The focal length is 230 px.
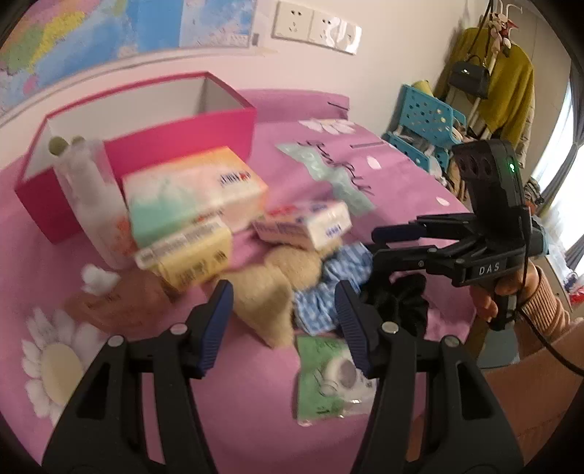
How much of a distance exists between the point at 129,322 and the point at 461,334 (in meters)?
0.336

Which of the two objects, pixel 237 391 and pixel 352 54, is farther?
pixel 352 54

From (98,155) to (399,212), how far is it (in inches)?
14.12

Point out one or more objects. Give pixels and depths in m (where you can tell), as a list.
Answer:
- cotton ball (97, 279): 0.086 m
- black scrunchie (405, 306): 0.159 m
- green sachet (329, 379): 0.137 m
- blue checked scrunchie (329, 288)
- white bottle (91, 197): 0.116 m
- open pink box (175, 135): 0.187 m

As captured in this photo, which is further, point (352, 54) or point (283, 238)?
point (352, 54)

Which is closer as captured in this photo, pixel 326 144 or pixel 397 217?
pixel 397 217

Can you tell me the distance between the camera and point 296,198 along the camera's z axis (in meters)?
0.274

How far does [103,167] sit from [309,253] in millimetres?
171

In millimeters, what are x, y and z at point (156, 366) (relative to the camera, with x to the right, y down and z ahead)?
(-40, 43, 53)

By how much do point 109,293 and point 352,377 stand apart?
0.580 ft

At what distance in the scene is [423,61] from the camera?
569 mm

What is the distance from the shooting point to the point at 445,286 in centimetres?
22.6

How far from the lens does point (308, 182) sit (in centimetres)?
30.1

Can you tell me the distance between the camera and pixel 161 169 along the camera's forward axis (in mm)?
185

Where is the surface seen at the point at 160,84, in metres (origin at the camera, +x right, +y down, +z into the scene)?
(-0.190, -0.226, 0.257)

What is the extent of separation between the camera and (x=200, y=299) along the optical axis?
173mm

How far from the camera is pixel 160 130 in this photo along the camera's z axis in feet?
0.566

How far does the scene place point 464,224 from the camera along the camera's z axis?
0.551 ft
